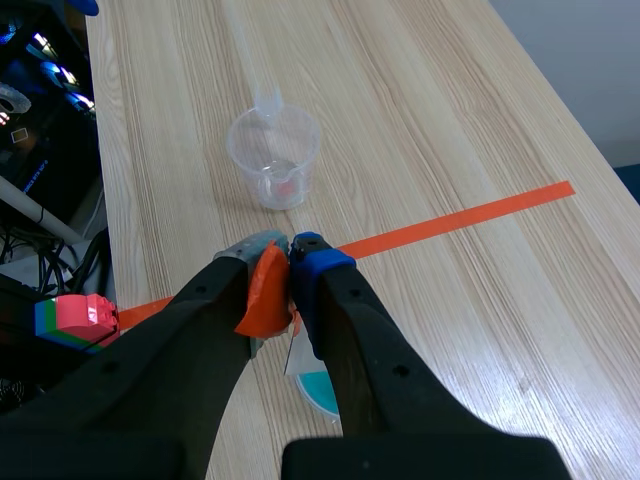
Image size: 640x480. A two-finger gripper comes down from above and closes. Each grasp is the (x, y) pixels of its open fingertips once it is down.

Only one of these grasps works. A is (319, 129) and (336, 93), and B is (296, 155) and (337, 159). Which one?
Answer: B

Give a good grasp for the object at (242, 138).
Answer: [[295, 144], [331, 151]]

